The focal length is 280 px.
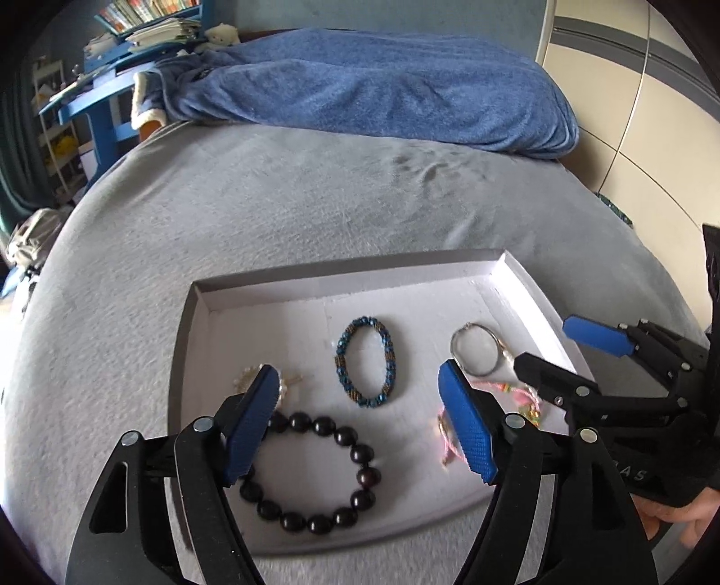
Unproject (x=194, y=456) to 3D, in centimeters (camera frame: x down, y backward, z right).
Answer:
(4.3, -5.7, -4.5)

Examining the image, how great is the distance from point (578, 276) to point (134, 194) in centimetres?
70.0

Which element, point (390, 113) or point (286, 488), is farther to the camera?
point (390, 113)

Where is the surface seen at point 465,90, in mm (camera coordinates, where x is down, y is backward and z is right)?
(-615, -609, 314)

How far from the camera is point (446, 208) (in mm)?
366

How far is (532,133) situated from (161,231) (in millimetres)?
901

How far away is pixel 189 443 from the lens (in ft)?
0.20

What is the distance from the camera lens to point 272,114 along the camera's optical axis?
58.7cm

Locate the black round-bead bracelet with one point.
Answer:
(324,477)

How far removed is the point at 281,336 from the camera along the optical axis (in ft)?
0.68

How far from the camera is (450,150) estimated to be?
59.8 centimetres

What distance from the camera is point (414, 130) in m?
0.64

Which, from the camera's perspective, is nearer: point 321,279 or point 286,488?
point 286,488

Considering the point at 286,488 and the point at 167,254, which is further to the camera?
the point at 167,254

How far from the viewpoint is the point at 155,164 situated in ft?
1.25

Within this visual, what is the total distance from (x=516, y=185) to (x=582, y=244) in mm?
200

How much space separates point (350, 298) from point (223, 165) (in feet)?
1.21

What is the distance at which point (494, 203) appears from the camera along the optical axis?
40.7 cm

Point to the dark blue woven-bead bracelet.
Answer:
[366, 368]
